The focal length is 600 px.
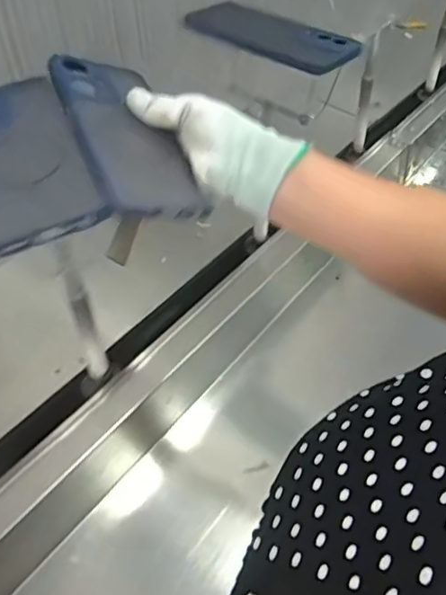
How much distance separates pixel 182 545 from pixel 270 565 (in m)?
0.761

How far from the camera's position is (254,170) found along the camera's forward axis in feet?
1.394

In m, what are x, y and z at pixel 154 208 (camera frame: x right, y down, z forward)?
(-0.044, -0.060, 0.403)

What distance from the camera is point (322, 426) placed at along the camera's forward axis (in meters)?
0.329

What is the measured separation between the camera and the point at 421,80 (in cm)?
99.6

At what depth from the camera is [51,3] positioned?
621mm

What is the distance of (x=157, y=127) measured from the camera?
45.7cm

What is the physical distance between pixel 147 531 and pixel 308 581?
786mm

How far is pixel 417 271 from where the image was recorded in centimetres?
42.1

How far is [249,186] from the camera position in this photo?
0.430 meters

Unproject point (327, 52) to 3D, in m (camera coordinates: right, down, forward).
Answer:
(0.097, -0.228, 0.529)

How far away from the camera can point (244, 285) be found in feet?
2.616

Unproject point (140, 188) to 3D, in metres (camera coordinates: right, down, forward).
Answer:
(-0.053, -0.075, 0.409)

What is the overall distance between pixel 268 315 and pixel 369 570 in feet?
1.827

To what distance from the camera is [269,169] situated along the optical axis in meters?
0.424
